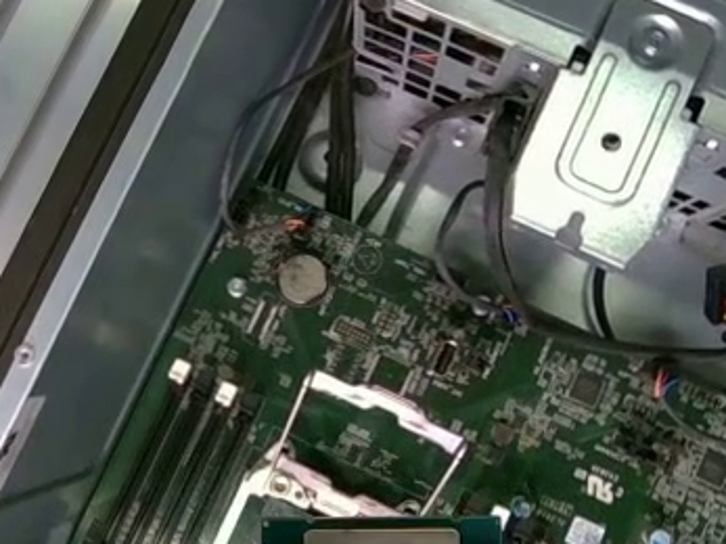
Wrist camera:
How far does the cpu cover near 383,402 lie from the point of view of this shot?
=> roughly 33.7 centimetres
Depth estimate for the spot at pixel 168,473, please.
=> roughly 33.2 centimetres
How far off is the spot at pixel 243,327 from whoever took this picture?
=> roughly 34.0 centimetres
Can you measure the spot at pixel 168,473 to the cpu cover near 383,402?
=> roughly 9.2 centimetres
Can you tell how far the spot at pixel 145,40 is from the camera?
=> roughly 19.9 centimetres
